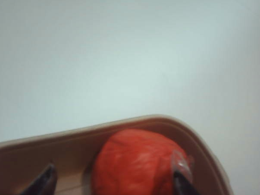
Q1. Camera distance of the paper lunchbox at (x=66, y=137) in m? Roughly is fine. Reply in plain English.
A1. The scene depth at the paper lunchbox at (x=66, y=137) is 0.15 m.

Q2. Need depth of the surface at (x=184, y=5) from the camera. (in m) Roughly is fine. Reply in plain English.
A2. The scene depth at the surface at (x=184, y=5) is 0.39 m.

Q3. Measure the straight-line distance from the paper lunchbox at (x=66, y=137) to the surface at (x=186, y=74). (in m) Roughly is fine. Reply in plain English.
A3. distance from the paper lunchbox at (x=66, y=137) to the surface at (x=186, y=74) is roughly 0.19 m

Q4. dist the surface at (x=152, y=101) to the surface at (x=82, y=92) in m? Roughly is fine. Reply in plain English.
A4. The surface at (x=152, y=101) and the surface at (x=82, y=92) sit about 0.08 m from each other.

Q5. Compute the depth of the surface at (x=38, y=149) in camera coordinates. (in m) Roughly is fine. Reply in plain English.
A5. Measured from the camera, the surface at (x=38, y=149) is 0.15 m away.

